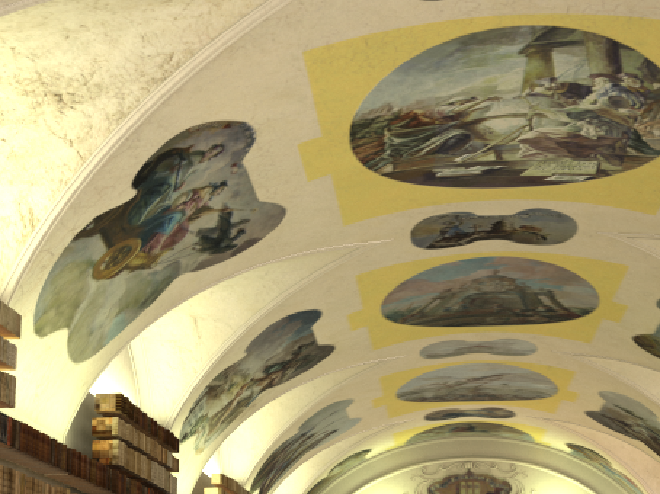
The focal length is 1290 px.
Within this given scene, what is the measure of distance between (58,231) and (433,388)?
18.3m

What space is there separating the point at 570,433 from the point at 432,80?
22.1 metres

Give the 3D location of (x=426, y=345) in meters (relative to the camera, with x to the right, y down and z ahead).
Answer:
(1.94, 1.97, 25.70)

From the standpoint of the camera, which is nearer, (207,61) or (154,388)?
(207,61)

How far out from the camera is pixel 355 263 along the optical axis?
19.4m

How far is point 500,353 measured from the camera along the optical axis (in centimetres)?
2684

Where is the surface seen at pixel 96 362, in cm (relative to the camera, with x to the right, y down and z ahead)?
(-288, 144, 1602)

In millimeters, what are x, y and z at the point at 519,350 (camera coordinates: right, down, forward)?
(3925, 2148, 26452)

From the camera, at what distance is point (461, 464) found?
37266 millimetres

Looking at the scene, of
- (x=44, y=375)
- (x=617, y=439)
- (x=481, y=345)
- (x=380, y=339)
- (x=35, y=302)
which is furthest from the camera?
(x=617, y=439)

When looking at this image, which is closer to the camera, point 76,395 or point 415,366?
point 76,395

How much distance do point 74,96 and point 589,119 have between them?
5.97m

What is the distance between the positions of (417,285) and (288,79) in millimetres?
8867

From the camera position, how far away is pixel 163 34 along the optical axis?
1169 cm

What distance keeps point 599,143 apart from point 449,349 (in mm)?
11422

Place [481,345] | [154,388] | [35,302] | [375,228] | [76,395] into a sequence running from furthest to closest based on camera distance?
[481,345] → [154,388] → [375,228] → [76,395] → [35,302]

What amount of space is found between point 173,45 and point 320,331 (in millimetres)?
11092

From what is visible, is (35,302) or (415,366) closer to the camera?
(35,302)

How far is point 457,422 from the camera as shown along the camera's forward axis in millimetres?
35123

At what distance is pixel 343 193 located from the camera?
650 inches

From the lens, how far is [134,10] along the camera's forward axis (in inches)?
447

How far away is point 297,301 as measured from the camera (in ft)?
65.9

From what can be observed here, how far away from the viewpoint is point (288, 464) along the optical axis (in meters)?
30.8
